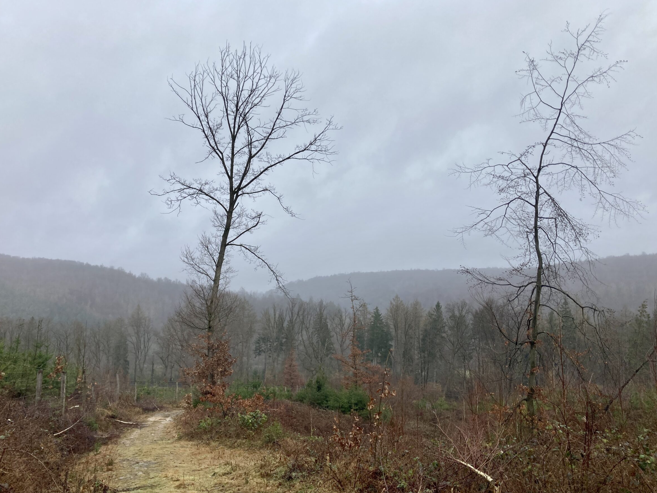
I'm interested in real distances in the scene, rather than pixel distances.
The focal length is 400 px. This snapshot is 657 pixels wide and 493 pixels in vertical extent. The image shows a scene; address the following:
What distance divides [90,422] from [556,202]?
12.7 m

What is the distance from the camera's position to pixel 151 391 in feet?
104

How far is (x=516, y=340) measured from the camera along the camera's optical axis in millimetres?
7755

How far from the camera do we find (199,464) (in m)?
7.58

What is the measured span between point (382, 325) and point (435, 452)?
54422 mm

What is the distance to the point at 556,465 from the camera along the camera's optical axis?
14.0ft

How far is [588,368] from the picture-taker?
7.51 metres

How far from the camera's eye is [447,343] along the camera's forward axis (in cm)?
5567

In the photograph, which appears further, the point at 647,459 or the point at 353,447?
the point at 353,447

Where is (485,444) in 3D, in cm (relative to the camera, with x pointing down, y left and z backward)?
(225, -178, -456)

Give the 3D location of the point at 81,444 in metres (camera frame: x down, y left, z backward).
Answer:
(4.21, 5.24, -8.44)

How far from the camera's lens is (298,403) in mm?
19171

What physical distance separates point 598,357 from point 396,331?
50434 mm

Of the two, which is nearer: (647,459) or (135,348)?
(647,459)

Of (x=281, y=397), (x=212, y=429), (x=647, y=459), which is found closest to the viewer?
(x=647, y=459)

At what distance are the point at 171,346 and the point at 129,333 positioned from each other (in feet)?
66.8

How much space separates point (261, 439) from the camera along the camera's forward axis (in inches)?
358

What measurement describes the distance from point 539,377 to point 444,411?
18944mm

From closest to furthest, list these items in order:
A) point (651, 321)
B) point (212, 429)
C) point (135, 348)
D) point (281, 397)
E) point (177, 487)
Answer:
point (177, 487), point (212, 429), point (281, 397), point (651, 321), point (135, 348)

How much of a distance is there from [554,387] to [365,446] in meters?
3.06

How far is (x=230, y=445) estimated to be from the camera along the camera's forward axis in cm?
911

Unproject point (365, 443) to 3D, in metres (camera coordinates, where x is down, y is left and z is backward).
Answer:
(3.18, -0.59, -6.47)
